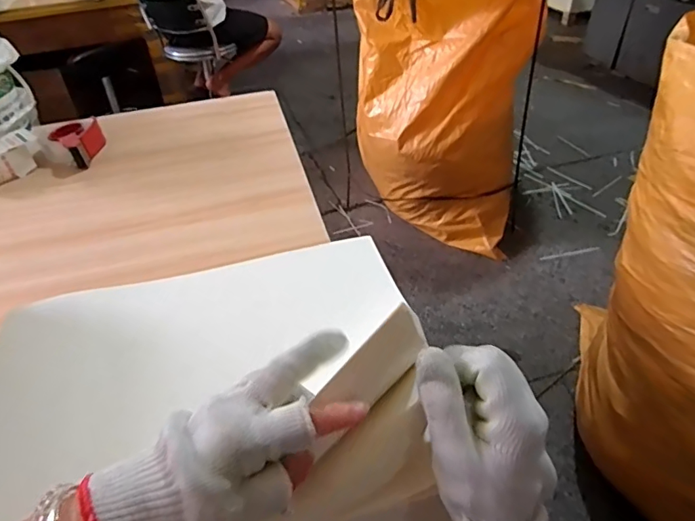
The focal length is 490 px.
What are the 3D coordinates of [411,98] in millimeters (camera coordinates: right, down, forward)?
(223, -565, 1680)

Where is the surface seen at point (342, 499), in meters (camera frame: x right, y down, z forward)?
(-0.004, 0.158, 0.331)

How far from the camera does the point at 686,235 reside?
93.5 cm

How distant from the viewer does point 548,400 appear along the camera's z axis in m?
1.469

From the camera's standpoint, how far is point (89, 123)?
3.464 feet

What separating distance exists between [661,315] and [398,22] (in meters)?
1.212

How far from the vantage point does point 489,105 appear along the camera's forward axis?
168.4 centimetres

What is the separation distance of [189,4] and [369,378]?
213.0 cm

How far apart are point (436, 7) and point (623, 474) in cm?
143.2

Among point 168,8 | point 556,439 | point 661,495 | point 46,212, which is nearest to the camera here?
point 46,212

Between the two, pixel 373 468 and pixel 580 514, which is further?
pixel 580 514

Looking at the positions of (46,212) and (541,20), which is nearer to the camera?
(46,212)

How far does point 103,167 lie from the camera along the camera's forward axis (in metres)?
1.020

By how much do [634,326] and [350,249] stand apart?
0.877 metres

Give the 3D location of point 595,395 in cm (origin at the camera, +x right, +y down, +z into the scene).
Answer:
(59.8, 32.5, 121.5)

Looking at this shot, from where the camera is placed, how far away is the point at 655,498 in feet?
3.799

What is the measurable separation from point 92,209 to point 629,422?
1223 mm

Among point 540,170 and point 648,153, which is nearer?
point 648,153

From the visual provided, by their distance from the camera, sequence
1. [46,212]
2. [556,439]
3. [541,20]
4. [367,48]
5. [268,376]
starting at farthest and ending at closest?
[367,48], [541,20], [556,439], [46,212], [268,376]

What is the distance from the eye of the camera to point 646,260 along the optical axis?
1034mm

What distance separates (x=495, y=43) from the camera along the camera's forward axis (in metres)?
1.583

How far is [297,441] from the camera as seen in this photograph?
282mm

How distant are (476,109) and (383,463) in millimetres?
1558
